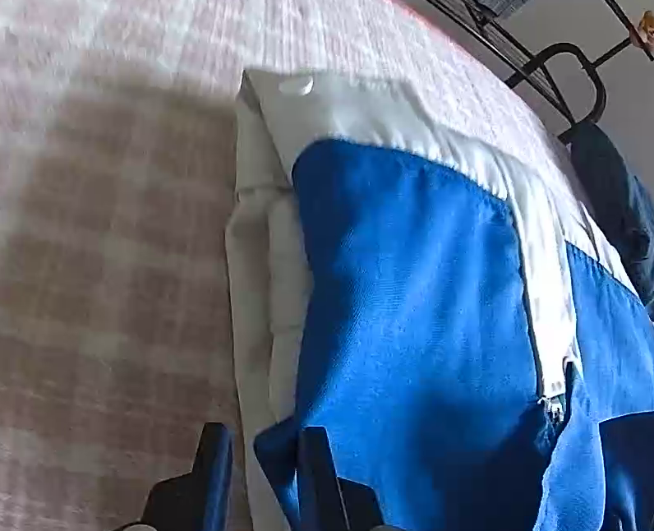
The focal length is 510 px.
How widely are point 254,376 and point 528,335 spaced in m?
0.120

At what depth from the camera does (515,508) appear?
0.163m

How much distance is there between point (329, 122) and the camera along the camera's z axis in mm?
200

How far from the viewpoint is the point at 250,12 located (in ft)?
1.053

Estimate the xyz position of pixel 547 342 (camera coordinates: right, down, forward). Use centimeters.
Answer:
(10.3, 3.3, 21.7)

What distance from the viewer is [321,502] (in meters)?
0.086

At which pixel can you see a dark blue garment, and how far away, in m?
(639, 237), 0.570 m

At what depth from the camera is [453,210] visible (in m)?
0.210

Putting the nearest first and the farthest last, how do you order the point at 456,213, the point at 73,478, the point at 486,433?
the point at 73,478 → the point at 486,433 → the point at 456,213

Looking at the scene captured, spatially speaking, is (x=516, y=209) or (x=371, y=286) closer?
(x=371, y=286)

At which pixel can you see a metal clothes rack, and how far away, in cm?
(612, 0), 99.2 cm

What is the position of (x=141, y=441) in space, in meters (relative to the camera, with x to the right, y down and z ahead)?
(-0.062, 0.059, 0.156)

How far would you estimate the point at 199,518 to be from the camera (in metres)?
0.076

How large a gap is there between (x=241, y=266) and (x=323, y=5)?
0.967ft

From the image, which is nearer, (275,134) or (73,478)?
(73,478)

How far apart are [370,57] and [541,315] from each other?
0.257 meters

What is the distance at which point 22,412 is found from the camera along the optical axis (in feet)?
0.449

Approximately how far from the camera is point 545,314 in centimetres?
22.5

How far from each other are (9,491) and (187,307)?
0.317 feet
